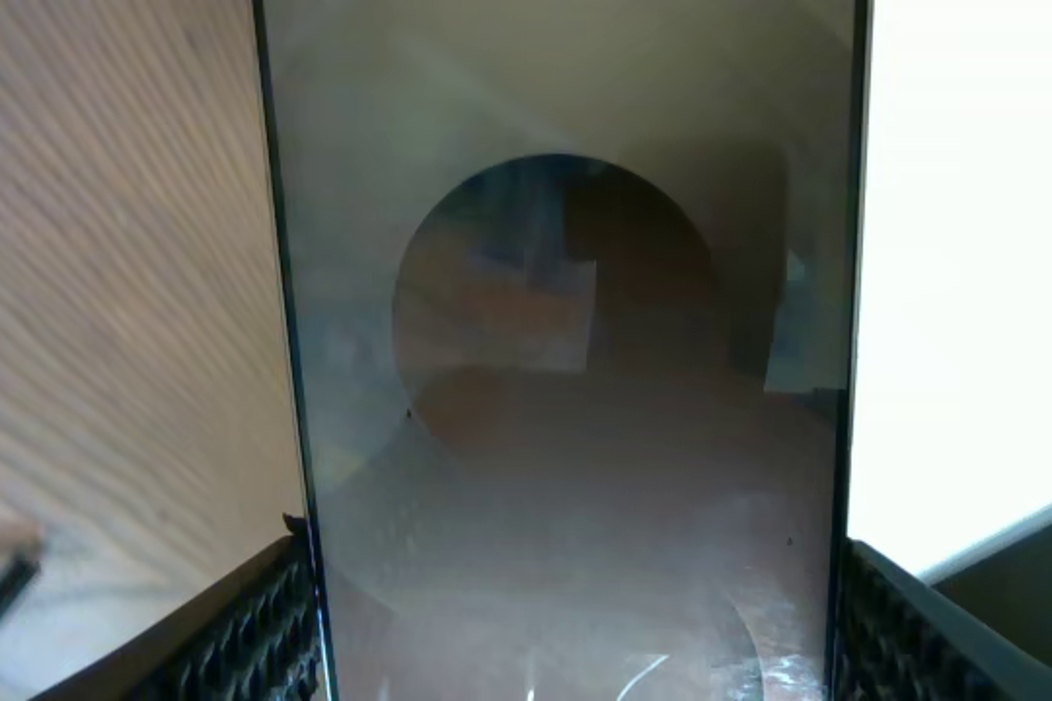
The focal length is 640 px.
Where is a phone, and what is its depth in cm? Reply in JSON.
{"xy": [567, 168], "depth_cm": 8.1}
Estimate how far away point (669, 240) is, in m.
0.083
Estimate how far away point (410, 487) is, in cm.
9.0
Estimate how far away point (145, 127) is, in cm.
18.2
